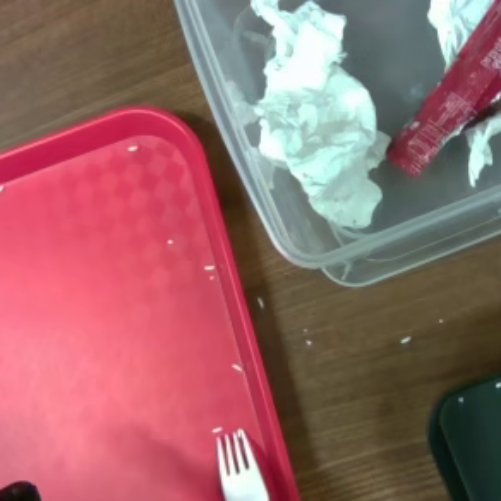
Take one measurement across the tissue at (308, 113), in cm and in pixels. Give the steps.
Actual size ≈ 6.4 cm
Opposite edges: (256, 114), (374, 112)
Size in the image = √((374 − 256)² + (114 − 112)²) = 118 px
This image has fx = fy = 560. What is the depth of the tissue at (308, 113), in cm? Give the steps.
Depth = focal length × actual size / size in the image = 560 × 6.4 / 118 = 30.4 cm
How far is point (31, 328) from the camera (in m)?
0.36
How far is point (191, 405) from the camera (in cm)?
34.4
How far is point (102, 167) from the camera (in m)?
0.36
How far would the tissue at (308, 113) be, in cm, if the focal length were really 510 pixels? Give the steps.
Depth = focal length × actual size / size in the image = 510 × 6.4 / 118 = 27.7 cm
